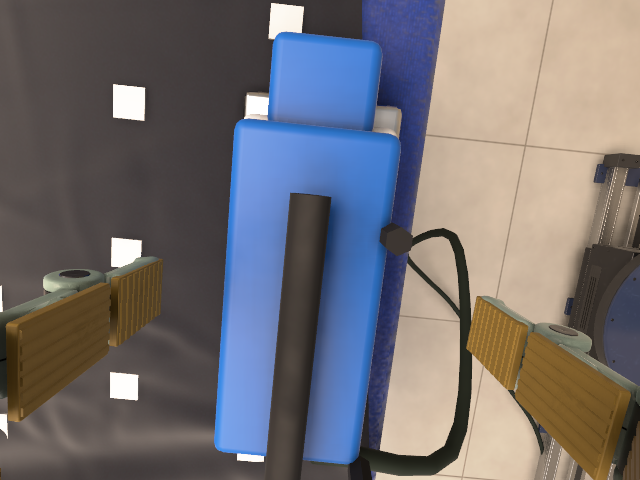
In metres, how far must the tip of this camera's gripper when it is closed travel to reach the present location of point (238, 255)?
0.06

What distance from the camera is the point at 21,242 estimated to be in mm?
284

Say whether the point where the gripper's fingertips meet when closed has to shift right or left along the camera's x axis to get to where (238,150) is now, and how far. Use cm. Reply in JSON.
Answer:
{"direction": "left", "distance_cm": 4.6}

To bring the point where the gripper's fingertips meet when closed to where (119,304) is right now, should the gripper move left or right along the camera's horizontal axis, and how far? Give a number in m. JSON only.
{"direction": "left", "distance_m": 0.088}

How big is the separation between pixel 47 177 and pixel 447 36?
1.13 meters

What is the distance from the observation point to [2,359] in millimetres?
109

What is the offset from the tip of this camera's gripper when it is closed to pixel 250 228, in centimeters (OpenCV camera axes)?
(-4.1, -4.3, 0.9)

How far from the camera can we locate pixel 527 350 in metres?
0.15

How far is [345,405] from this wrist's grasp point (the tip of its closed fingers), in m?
0.08

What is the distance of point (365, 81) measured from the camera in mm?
214

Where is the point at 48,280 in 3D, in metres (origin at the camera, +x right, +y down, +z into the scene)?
(-0.107, 0.016, 0.137)

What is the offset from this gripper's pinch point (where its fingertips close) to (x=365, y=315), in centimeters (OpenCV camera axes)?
(2.9, 1.0, 1.7)

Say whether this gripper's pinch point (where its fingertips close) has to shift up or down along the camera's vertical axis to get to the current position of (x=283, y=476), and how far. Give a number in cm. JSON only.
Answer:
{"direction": "down", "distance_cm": 9.9}

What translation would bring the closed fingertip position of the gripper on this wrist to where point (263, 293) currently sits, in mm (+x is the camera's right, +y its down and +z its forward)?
(-34, -4, 15)

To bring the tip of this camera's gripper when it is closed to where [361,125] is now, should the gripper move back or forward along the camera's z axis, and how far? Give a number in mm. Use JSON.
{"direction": "forward", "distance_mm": 21}

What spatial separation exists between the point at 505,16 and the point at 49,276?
131.4 cm

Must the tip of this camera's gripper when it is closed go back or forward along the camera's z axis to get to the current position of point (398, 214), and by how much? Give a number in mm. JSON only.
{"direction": "forward", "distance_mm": 84}

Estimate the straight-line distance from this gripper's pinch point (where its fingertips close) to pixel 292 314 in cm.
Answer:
2.0

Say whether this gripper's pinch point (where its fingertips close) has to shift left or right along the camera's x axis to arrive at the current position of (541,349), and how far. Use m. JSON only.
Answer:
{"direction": "right", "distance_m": 0.091}

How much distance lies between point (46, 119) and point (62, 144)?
0.02 m
